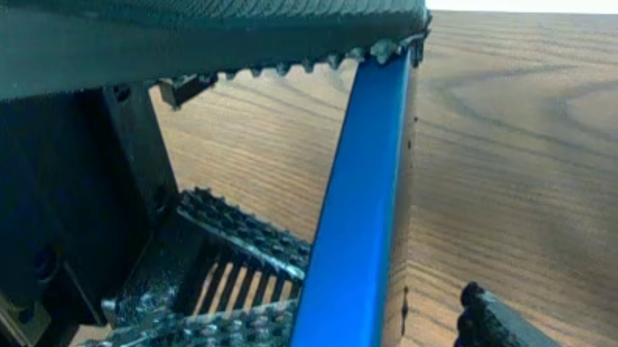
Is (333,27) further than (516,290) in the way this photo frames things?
No

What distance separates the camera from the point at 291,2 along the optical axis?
0.217 ft

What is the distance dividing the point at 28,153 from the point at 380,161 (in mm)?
71

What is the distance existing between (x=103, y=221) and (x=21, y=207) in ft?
0.11

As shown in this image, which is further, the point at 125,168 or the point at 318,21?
the point at 125,168

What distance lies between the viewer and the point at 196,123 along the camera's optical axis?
0.52 meters

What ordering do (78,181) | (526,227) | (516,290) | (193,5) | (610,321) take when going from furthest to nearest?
(526,227)
(516,290)
(610,321)
(78,181)
(193,5)

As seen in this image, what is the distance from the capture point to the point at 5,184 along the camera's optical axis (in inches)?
3.61

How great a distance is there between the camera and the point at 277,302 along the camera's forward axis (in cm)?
13.1

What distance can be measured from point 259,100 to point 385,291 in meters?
0.45

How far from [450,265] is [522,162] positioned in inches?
3.51

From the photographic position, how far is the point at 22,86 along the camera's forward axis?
2.47 inches

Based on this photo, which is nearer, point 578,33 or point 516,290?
point 516,290

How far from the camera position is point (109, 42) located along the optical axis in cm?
6.1

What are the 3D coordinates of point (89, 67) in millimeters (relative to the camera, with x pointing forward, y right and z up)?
(63, -28, 13)

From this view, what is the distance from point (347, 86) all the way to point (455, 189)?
6.15 inches

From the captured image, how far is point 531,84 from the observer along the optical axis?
0.38m

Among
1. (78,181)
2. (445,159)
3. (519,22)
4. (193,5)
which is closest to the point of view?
(193,5)

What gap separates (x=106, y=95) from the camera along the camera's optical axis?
4.56 inches

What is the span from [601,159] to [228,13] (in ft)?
1.06

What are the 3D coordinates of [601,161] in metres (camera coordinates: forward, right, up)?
(0.321, 0.186, 0.008)

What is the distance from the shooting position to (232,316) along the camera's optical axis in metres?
0.13

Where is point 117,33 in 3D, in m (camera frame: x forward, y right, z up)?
(0.060, -0.023, 0.017)
